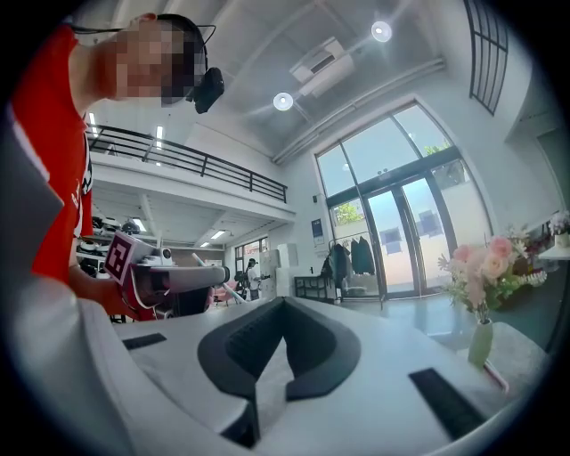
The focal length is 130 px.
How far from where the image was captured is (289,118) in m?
3.694

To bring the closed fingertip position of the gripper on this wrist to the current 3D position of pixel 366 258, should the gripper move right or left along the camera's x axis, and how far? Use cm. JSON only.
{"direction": "right", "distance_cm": 179.9}

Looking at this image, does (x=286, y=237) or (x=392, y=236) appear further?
(x=286, y=237)

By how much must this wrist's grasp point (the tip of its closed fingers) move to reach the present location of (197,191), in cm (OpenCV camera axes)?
(-179.1, -79.8, 231.5)

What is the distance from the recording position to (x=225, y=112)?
3219mm

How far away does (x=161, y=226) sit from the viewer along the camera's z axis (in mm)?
3716

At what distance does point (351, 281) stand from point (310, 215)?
79.79 inches

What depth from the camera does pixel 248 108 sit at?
127.60 inches

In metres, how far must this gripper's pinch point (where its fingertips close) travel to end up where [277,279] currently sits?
3.817

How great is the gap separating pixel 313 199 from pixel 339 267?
1944 millimetres

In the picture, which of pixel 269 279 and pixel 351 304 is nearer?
pixel 351 304

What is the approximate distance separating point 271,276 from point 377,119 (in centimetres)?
552.9

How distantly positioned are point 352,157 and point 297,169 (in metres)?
1.737

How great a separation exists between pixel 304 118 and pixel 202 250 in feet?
23.697

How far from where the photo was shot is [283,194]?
14.012ft

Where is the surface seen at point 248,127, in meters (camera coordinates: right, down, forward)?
(-1.229, -3.313, 3.787)

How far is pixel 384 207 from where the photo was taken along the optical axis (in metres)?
2.711

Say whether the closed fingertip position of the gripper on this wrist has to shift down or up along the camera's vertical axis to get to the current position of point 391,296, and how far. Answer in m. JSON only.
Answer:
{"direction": "down", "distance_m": 1.415}

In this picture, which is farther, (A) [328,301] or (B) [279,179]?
(B) [279,179]

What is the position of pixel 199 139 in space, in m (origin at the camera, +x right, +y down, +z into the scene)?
(-2.272, -2.328, 2.819)

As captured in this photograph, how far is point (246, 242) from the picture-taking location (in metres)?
5.964

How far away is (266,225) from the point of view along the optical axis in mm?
4930

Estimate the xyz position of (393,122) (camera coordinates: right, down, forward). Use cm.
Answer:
(288.1, -279.9, 243.9)

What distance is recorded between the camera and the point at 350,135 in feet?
11.004

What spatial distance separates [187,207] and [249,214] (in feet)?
5.320
